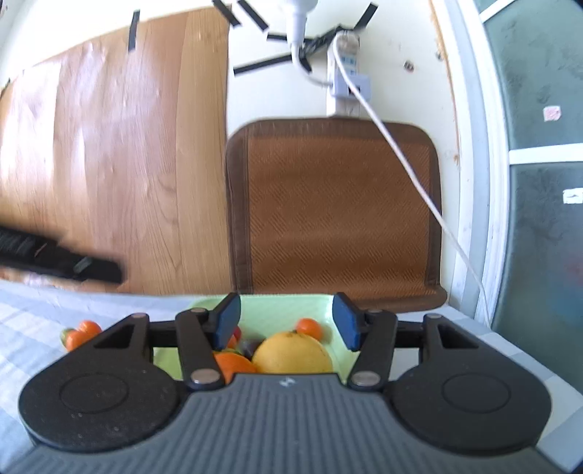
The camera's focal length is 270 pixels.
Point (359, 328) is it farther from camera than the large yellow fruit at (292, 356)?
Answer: no
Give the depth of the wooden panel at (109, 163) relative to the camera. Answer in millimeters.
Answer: It's 432 mm away.
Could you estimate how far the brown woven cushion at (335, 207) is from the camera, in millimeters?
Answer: Around 436 mm.
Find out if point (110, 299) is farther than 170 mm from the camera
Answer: yes
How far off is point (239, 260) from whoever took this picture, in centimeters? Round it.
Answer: Depth: 45 cm.
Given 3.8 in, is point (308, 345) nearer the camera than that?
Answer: no
